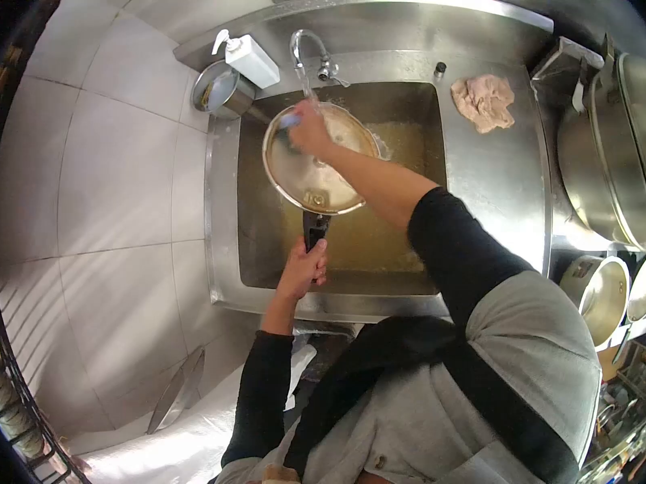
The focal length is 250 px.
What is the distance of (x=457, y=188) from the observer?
0.481 metres

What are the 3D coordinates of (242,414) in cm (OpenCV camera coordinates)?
(-14.2, 29.5, 33.6)

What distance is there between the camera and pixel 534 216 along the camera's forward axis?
432 millimetres

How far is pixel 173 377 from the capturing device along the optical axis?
47.8cm

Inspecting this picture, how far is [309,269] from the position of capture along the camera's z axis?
0.466 metres

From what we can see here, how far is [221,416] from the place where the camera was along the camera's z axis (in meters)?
0.369

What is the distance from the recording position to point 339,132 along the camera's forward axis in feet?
1.867

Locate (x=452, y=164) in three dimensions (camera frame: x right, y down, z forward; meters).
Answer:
(0.286, -0.174, 0.480)

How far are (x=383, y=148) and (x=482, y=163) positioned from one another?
0.803 feet

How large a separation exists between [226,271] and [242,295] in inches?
3.10

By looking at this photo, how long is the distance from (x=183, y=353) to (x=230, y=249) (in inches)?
12.23

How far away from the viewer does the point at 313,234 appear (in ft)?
1.599

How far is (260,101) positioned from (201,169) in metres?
0.252

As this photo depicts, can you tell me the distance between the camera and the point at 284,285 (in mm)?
442

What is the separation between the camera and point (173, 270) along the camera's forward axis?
0.528 m

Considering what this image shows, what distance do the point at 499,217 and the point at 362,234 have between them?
17.68 inches

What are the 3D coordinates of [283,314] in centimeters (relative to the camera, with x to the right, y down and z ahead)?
(-7.2, 13.0, 42.9)
